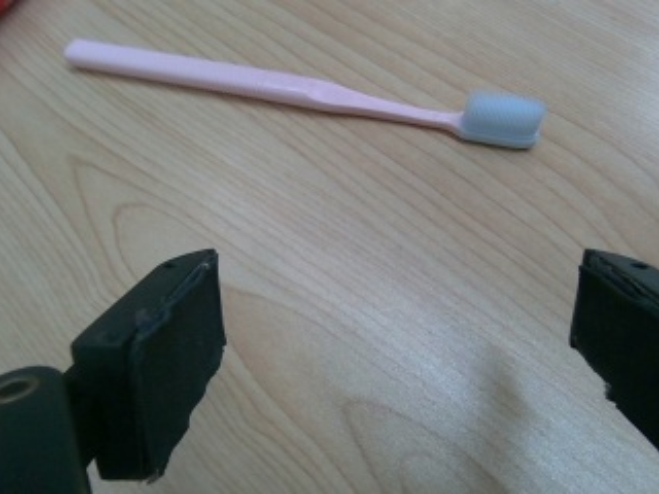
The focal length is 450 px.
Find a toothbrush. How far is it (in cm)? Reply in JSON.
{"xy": [499, 118], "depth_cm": 15.5}
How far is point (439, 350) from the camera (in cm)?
12.9
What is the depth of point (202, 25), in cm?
19.6
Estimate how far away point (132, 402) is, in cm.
6.2
